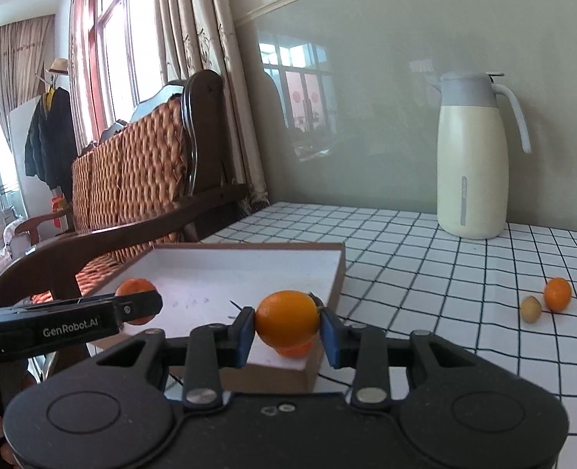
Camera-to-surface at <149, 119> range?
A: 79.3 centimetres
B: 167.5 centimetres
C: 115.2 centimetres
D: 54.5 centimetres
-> A
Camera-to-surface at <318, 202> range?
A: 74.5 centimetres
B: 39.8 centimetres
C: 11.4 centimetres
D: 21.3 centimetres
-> A
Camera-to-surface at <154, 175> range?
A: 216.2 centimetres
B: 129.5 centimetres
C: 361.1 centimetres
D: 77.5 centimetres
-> D
